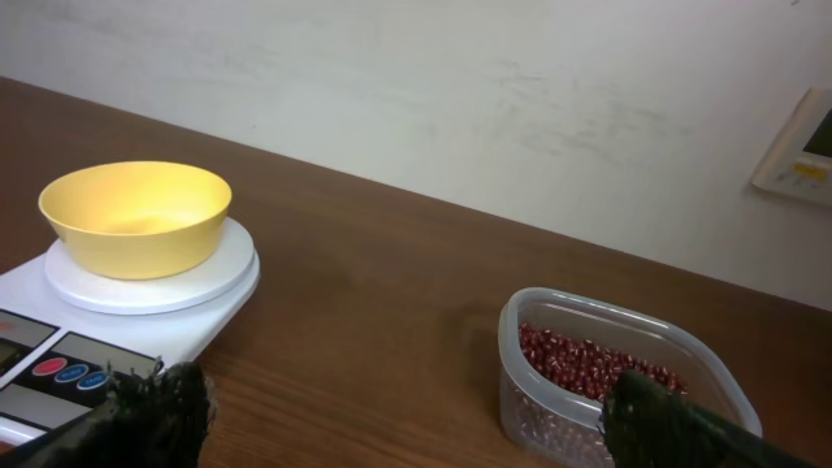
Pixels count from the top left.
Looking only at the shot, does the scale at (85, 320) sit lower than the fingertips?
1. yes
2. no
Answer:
2
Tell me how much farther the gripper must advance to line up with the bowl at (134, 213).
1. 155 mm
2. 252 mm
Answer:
2
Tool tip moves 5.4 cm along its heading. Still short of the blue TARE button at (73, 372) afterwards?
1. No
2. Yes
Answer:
2
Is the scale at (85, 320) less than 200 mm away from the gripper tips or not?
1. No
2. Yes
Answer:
1
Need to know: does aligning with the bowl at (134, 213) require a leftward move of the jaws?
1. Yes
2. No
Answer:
1
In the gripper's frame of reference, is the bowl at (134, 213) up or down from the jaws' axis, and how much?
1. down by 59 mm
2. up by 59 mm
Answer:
1
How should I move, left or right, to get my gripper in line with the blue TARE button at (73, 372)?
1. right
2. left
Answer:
2
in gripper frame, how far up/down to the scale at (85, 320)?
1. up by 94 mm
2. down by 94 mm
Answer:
2
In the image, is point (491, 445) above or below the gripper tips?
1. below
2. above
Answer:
1
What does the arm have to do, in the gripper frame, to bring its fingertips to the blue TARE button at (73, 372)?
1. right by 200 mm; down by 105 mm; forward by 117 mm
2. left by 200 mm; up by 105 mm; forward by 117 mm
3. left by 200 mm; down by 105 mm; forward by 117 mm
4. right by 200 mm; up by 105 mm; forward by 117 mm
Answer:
3
